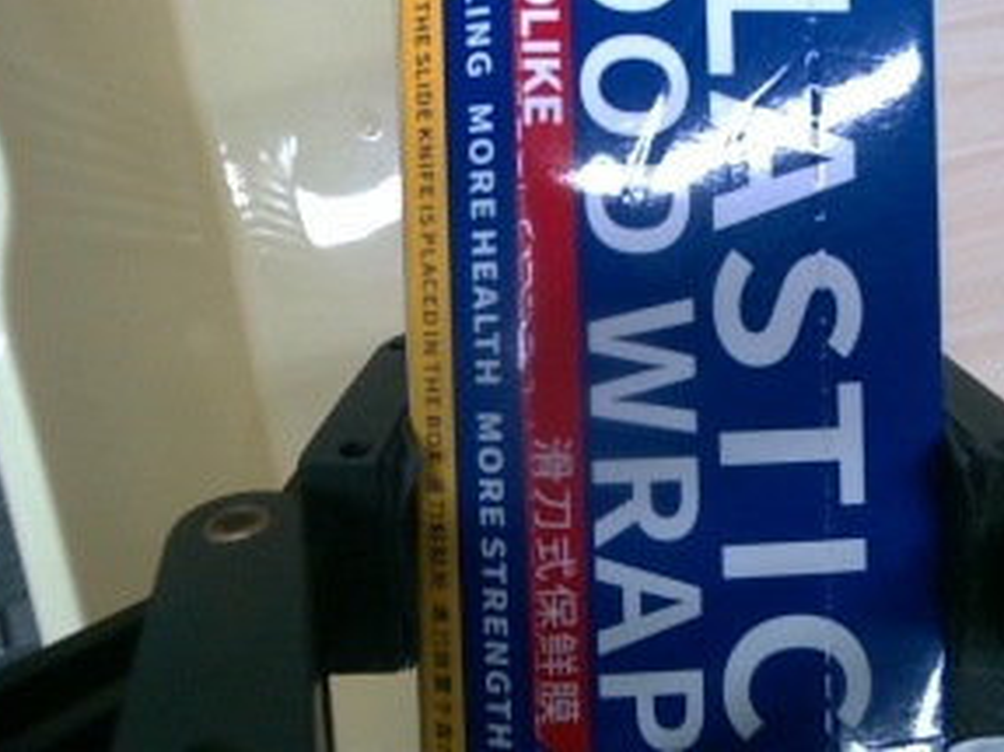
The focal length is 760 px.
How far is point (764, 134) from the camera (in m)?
0.079
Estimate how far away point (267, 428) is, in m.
0.318
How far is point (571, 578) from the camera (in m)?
0.078
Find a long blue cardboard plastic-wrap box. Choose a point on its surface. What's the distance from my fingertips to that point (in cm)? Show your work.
Where the fingertips would meet: at (642, 383), depth ≈ 11.4 cm
Long blue cardboard plastic-wrap box: at (673, 159), depth ≈ 7.8 cm
Forward = object depth - fingertip depth = 7.8 - 11.4 = -3.6 cm
Right of the fingertips ≈ 0.0 cm
Down from the fingertips ≈ -2.5 cm
Straight-line distance = √(forward² + right² + down²) = √((-3.6)² + 0.0² + (-2.5)²) = 4.4 cm
